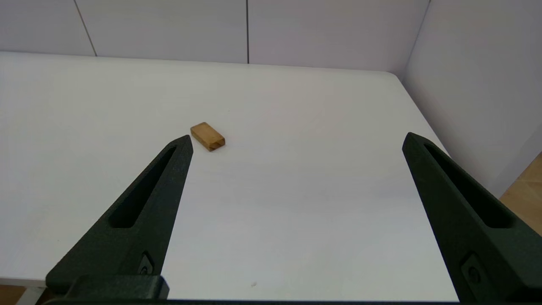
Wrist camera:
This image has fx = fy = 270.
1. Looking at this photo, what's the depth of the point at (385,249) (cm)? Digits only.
28.0
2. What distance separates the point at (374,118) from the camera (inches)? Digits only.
18.9
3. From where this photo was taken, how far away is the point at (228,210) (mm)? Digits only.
315
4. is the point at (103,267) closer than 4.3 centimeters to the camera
no
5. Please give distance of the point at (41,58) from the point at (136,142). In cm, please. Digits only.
49.2
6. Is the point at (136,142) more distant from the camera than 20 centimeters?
yes
